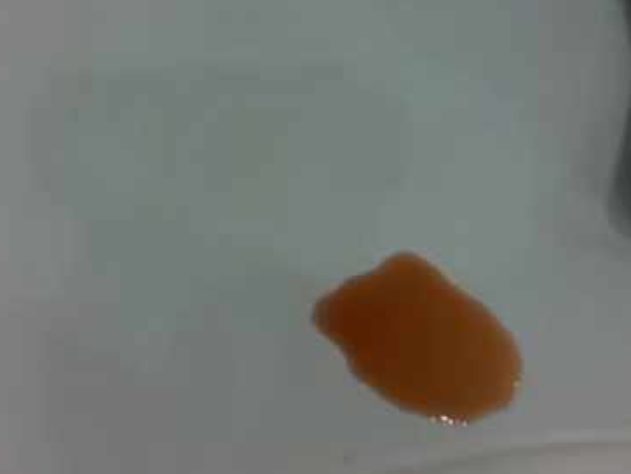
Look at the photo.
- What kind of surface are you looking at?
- A smooth, pale grey or whitish surface
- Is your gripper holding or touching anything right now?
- Nothing that can be seen
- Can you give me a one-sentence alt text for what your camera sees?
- A glossy orange-brown patch, like a spill of sauce or liquid, on a smooth pale grey surface.
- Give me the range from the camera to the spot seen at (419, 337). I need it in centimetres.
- 26.2 cm
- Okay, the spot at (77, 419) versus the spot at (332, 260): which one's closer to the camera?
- the spot at (77, 419)
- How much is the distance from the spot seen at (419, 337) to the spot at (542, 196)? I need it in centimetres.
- 6.2 cm
